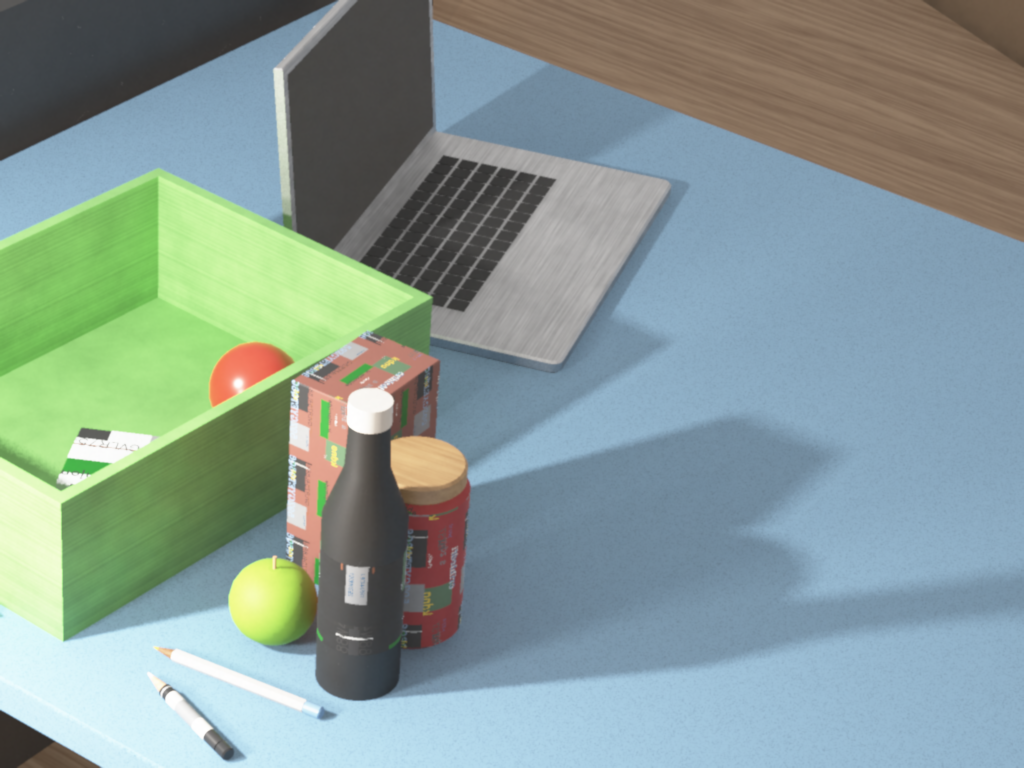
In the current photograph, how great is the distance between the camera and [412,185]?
2.670 meters

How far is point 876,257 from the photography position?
8.658 feet

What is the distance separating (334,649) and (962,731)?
1.468 feet

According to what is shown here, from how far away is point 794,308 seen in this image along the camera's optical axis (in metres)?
2.550

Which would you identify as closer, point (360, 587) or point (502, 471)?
point (360, 587)

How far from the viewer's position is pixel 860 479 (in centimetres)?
232.6

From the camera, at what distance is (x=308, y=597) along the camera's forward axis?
2.069 metres

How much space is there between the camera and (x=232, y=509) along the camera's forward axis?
2181mm

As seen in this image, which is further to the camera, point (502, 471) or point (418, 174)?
point (418, 174)

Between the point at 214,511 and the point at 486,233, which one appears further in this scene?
the point at 486,233

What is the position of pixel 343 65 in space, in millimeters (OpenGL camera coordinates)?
(-145, 273, -2499)

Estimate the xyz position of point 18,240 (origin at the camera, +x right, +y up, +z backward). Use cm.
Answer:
(-39.3, 11.4, -231.9)

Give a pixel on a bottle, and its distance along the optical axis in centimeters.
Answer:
(362,561), 197.9 centimeters

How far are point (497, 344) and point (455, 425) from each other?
0.116m

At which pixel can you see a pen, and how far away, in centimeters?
[193,719], 199.8 centimeters

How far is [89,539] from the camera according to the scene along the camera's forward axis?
80.91 inches

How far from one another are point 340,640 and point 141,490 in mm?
189

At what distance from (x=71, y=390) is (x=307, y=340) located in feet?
0.641

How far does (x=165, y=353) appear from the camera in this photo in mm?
2411
